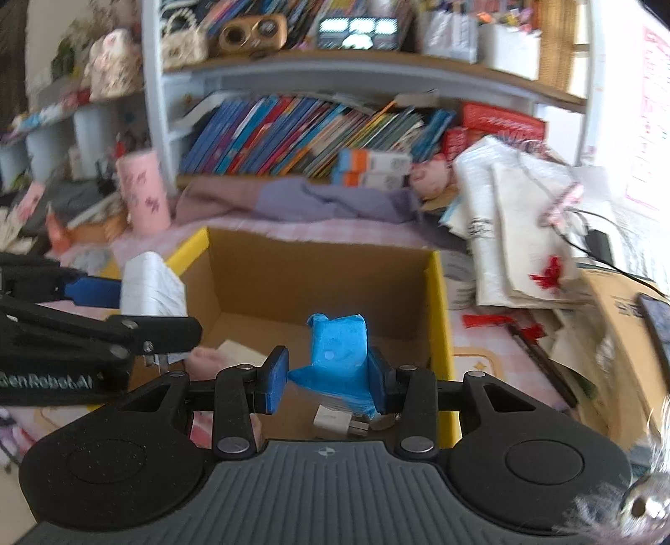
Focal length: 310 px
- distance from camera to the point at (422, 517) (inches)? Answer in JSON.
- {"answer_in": 1.5}
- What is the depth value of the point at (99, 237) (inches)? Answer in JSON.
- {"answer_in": 19.9}
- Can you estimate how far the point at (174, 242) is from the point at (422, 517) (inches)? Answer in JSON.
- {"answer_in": 22.2}
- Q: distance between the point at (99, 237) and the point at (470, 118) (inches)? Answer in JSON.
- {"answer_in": 31.4}
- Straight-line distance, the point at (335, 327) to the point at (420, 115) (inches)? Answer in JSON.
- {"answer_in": 23.6}
